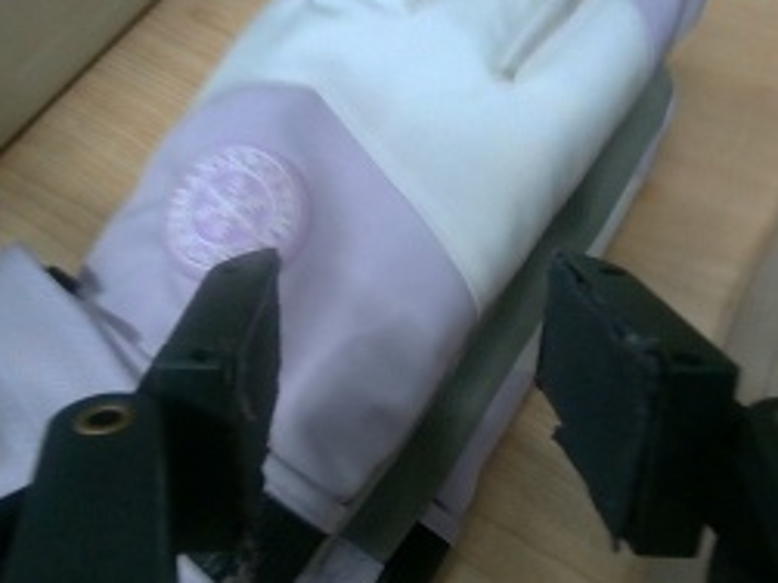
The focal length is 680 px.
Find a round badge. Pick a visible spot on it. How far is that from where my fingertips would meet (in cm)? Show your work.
Where the fingertips would meet: pixel (399, 314), depth ≈ 11.2 cm
Round badge: pixel (234, 215), depth ≈ 13.1 cm
Ahead = object depth - fingertip depth = 13.1 - 11.2 = 1.9 cm
Right of the fingertips ≈ -3.1 cm
Down from the fingertips ≈ -1.8 cm
Distance = sqrt(ahead^2 + right^2 + down^2) = sqrt(1.9^2 + (-3.1)^2 + (-1.8)^2) = 4.1 cm
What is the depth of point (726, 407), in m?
0.070
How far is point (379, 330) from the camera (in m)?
0.121
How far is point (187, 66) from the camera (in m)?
0.283
